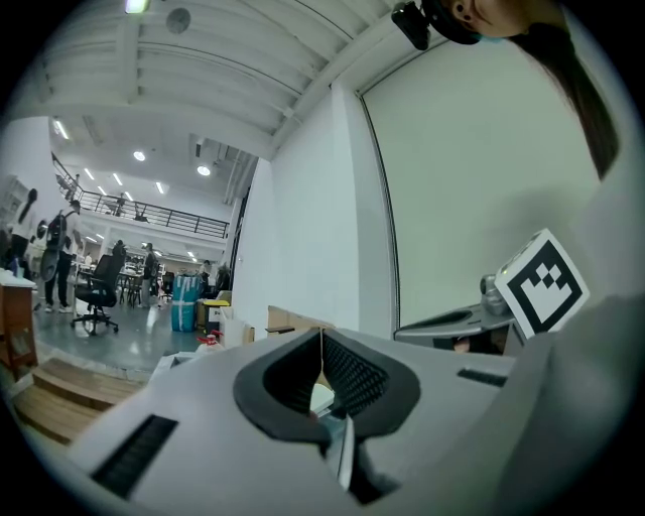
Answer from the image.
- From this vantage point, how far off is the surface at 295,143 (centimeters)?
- ~122 centimeters
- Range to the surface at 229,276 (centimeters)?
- ~420 centimeters
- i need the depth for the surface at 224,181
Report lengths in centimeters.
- ~540 centimeters
